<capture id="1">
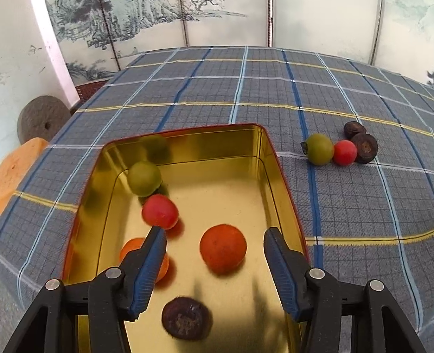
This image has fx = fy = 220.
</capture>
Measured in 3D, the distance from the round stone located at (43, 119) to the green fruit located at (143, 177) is 149.4 centimeters.
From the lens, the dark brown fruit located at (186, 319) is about 12.5 centimeters away.
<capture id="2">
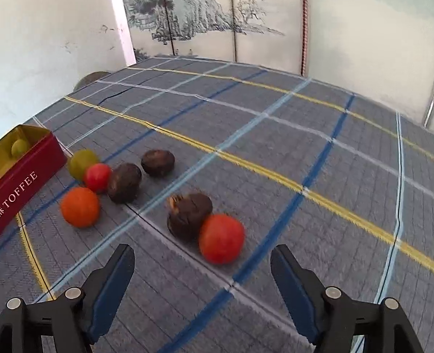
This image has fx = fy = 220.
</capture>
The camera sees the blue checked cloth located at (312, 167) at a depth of 22.4 centimeters.
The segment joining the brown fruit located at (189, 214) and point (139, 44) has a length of 181.0 centimeters.
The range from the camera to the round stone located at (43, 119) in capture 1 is 110.3 centimeters.
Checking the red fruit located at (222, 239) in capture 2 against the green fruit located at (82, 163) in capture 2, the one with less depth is the red fruit.
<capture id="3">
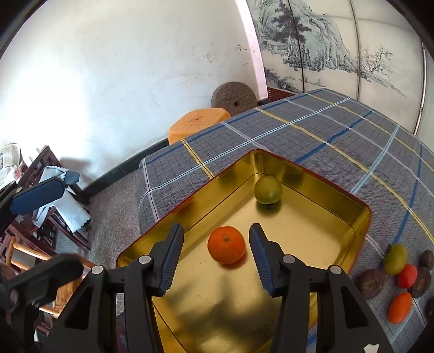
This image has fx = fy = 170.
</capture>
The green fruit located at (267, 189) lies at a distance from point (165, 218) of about 12.5 centimeters.
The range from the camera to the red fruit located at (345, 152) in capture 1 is 21.9 centimeters.
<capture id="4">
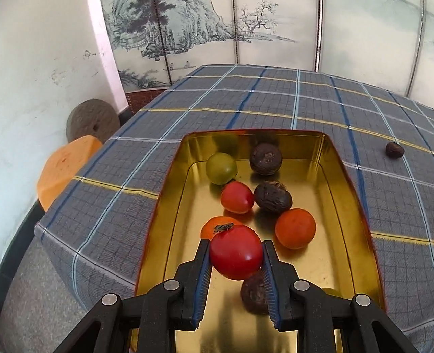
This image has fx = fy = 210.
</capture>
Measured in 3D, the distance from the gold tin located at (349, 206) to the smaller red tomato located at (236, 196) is 11.1 centimeters.
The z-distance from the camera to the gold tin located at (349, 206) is 16.6 centimeters.
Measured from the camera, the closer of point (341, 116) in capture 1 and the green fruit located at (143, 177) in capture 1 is the green fruit located at (143, 177) in capture 1.
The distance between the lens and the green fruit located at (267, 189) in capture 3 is 19.4 centimeters.
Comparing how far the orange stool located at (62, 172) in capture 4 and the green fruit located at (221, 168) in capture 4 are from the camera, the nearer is the green fruit.
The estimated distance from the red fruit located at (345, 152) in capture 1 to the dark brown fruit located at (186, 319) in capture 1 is 23.1 centimeters.
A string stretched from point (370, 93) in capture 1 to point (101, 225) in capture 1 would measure 52.9 centimeters.
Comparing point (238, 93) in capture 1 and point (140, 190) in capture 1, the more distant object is point (238, 93) in capture 1.
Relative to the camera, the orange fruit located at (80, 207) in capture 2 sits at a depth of 16.7 centimeters.
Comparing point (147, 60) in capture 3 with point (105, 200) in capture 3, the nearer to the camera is point (147, 60) in capture 3.
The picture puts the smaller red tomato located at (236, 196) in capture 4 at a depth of 20.3 centimeters.
